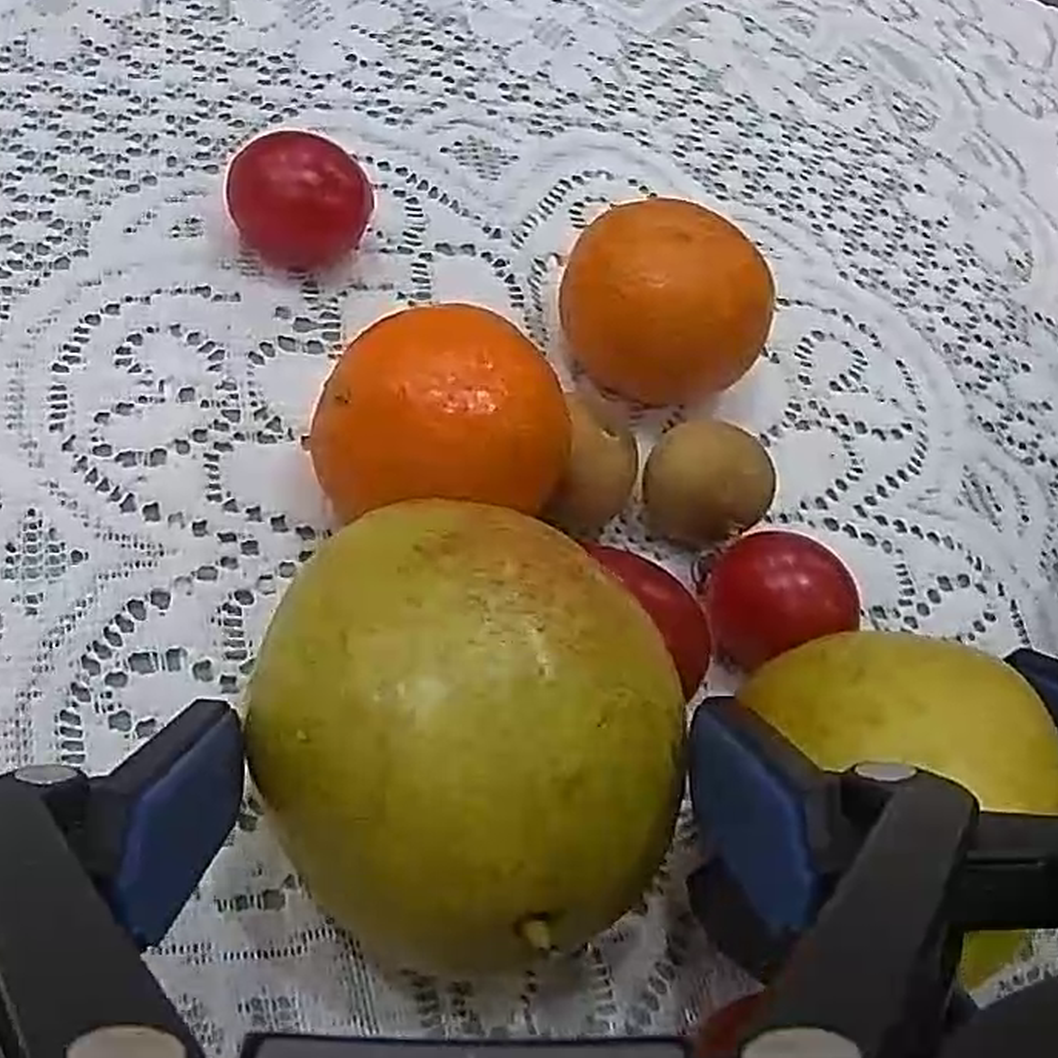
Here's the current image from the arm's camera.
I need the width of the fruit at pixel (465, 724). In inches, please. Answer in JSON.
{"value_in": 2.1}
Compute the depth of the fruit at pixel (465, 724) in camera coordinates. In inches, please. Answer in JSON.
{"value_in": 5.0}
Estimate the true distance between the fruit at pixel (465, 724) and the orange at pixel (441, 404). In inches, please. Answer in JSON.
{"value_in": 2.9}
